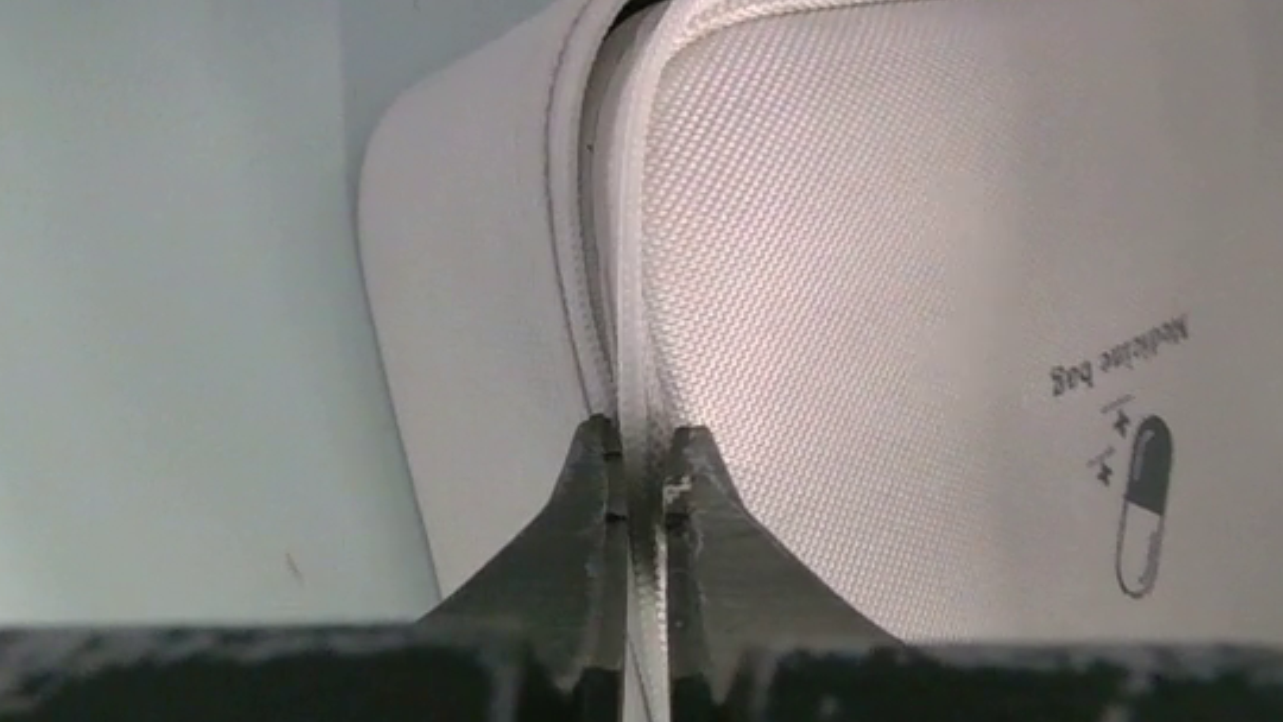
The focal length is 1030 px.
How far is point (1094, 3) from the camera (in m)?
0.211
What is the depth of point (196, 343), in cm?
19.4
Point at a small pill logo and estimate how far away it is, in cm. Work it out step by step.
Pixel: (1139, 537)
Opposite edges: (1133, 597), (1154, 415)
Apparent size = sqrt((1154 - 1133)^2 + (597 - 415)^2) = 183 px
True size ≈ 3.9 cm
Depth = focal length * true size / apparent size = 1030 * 3.9 / 183 = 22.0 cm
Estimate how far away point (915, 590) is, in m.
0.175
